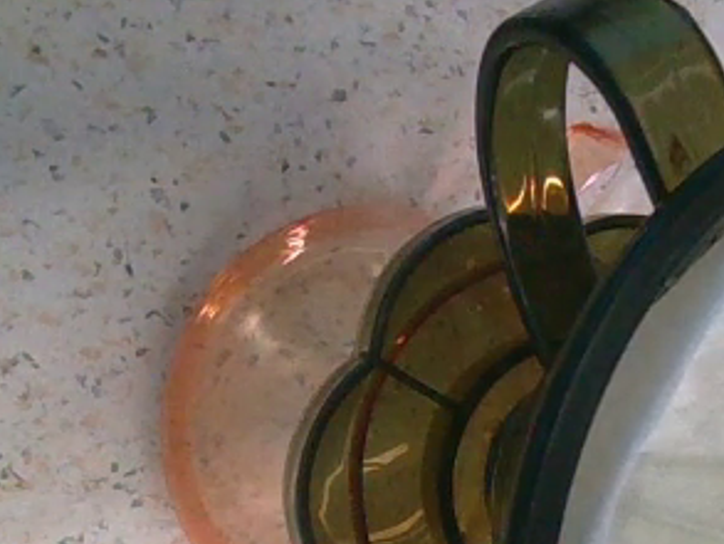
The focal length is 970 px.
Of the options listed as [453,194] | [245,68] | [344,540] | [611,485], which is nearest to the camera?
[611,485]

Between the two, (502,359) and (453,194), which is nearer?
(502,359)

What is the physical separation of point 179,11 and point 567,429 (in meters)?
0.177

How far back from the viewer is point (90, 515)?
22.2 centimetres

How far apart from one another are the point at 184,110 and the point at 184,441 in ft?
0.249

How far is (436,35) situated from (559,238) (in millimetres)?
145

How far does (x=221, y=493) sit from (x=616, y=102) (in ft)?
0.540

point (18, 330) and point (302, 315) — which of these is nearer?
point (18, 330)

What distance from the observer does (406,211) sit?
253mm

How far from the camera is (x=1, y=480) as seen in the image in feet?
0.707

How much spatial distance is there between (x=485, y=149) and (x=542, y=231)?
0.014 meters

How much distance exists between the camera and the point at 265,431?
237mm

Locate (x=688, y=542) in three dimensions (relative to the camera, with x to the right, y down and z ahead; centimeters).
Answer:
(5.1, 4.2, 14.1)

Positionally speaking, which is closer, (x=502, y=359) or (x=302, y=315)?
(x=502, y=359)

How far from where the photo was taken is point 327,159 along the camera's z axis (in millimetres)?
245

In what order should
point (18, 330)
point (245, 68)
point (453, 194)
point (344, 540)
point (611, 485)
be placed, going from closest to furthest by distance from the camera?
point (611, 485)
point (344, 540)
point (18, 330)
point (245, 68)
point (453, 194)

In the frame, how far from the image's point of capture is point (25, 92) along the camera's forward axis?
0.220m

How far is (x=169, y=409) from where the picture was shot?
0.750 feet

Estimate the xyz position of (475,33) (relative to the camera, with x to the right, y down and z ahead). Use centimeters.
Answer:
(3.1, -6.3, 26.2)

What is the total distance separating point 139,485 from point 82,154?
0.075 metres

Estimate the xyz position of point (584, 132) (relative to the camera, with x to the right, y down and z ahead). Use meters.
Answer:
(0.063, -0.039, 0.269)

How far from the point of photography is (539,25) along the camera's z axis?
10.1 centimetres

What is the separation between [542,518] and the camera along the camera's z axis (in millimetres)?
80
